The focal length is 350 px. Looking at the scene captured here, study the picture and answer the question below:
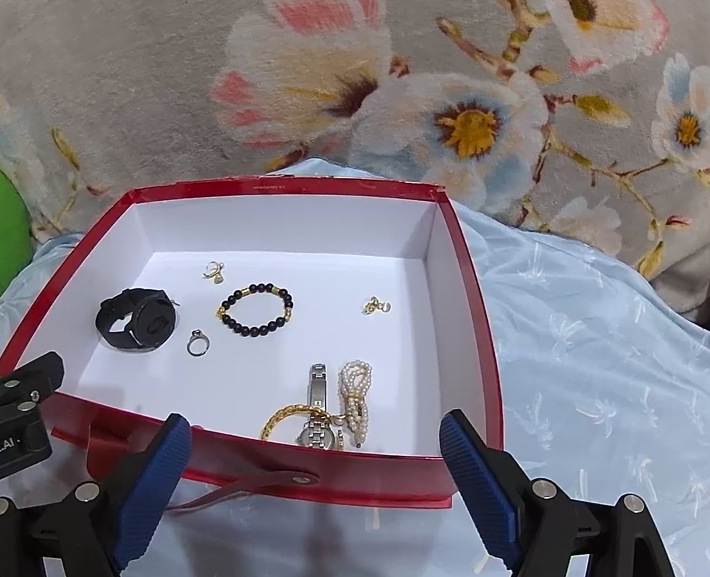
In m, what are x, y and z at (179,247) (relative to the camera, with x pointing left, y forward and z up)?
(0.196, 0.364, 0.051)

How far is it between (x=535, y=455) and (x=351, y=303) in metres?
0.21

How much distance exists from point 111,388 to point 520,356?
368 millimetres

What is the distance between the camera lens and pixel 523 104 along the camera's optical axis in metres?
0.29

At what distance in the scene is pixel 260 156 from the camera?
0.36 m

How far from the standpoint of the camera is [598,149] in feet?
1.03

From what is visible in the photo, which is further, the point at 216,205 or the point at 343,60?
the point at 216,205

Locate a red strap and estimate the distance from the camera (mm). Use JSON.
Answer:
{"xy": [252, 483], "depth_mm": 162}

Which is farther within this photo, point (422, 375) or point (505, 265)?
point (505, 265)

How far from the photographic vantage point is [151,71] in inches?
10.48

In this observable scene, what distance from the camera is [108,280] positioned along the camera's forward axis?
288mm

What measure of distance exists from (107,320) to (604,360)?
1.644 feet

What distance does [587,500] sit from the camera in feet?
0.65

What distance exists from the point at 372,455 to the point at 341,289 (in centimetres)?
20.6

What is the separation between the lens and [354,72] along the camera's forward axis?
0.29 m

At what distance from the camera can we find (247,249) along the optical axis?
0.37 metres

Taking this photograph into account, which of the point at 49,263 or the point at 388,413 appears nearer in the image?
the point at 388,413

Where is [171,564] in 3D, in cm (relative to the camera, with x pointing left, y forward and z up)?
(11.0, 14.7, -16.9)
